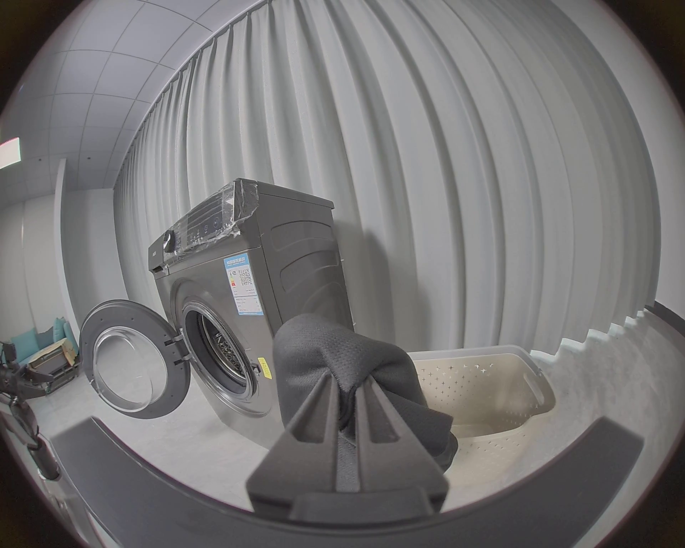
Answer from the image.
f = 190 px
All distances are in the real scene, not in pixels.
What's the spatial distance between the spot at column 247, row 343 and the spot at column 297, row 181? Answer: The estimated distance from the spot at column 297, row 181 to the spot at column 247, row 343 is 72.9 centimeters.
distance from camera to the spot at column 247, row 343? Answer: Seen from the camera, the spot at column 247, row 343 lies at a depth of 34.7 centimeters.
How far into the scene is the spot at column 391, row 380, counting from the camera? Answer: Along the camera's viewing axis, the spot at column 391, row 380 is 8.9 centimeters out.
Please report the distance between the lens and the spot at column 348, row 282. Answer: Measured from the camera, the spot at column 348, row 282 is 79.4 centimeters away.
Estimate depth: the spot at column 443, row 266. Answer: Looking through the camera, the spot at column 443, row 266 is about 68.4 centimeters away.
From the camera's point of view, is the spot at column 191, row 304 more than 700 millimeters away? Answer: No.
